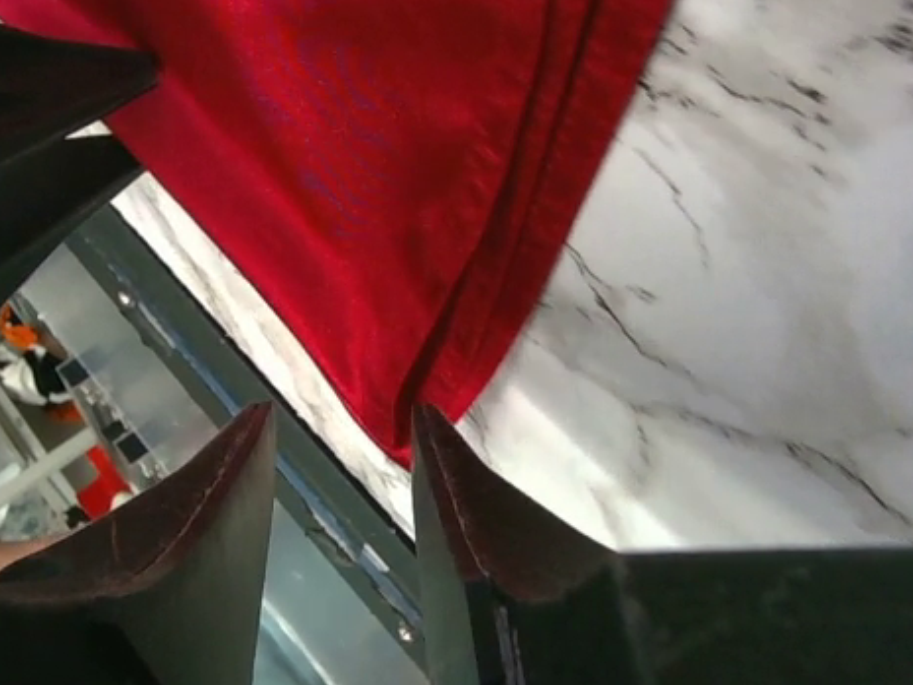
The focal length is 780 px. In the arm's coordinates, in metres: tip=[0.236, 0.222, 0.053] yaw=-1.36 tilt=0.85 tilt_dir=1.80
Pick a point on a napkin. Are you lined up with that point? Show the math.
Napkin: pixel (368, 60)
Where the gripper would land if lowered straight down: (456, 334)
Gap right in the image ~ -0.032 m
Gap up in the image ~ 0.048 m
Image right, in the arm's axes = (cos(yaw), sin(yaw)) = (cos(-1.36), sin(-1.36)) = (0.209, -0.978)
Image up, in the arm's axes = (-sin(yaw), cos(yaw)) = (0.978, 0.209)
Move = gap right * image right + gap up * image up = -0.032 * (0.209, -0.978) + 0.048 * (0.978, 0.209) = (0.040, 0.041) m
Goal = tip + move = (0.236, 0.222) + (0.040, 0.041) = (0.276, 0.263) m
Length of the move = sqrt(0.040**2 + 0.041**2) = 0.057 m
Lined up (within 0.02 m)? 0.057 >= 0.02, so no
